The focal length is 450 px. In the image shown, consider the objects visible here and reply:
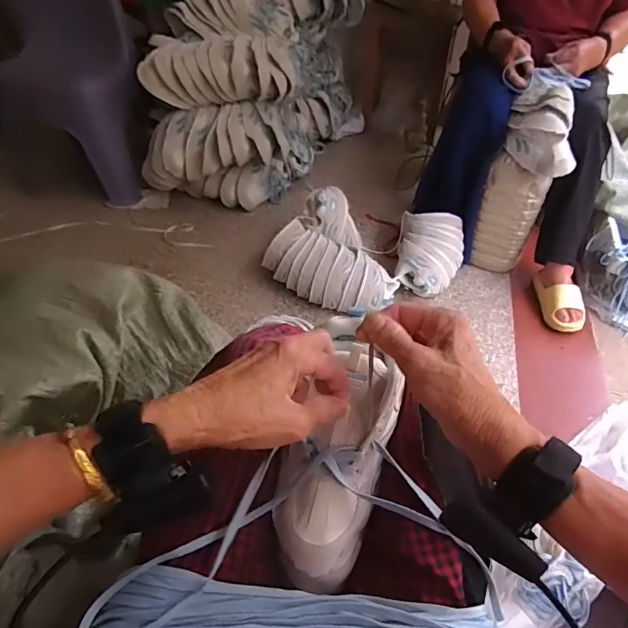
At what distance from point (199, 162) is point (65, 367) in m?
0.868

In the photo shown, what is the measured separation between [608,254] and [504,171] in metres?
0.355

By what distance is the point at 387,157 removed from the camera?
5.770 feet

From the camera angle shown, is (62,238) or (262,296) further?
(62,238)

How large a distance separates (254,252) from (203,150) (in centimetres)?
32.9

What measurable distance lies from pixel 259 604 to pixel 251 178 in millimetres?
1318

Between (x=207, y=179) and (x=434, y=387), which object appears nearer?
(x=434, y=387)

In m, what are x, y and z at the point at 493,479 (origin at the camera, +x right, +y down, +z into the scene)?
(0.116, 0.107, 0.264)

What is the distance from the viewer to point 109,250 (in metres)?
1.445

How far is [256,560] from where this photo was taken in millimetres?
395

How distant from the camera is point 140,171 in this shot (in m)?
1.551

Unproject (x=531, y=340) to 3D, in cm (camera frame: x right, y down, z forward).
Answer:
(56.0, 7.1, 108.6)

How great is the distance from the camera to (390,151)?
1.789 meters

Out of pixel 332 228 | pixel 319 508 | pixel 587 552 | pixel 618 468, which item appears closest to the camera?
pixel 587 552

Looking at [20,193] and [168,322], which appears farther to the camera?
[20,193]

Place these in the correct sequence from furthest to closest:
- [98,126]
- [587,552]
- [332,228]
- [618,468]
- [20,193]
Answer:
[20,193]
[98,126]
[332,228]
[618,468]
[587,552]

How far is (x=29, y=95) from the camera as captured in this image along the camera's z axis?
69.13 inches

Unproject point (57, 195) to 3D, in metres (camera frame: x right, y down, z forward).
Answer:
(-0.917, -0.407, 1.874)

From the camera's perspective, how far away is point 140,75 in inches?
53.16

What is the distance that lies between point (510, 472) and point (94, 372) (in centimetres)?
66.4

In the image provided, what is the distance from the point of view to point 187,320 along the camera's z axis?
0.874 meters

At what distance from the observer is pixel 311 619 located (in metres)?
0.332

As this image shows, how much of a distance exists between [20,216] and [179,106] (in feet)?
2.683
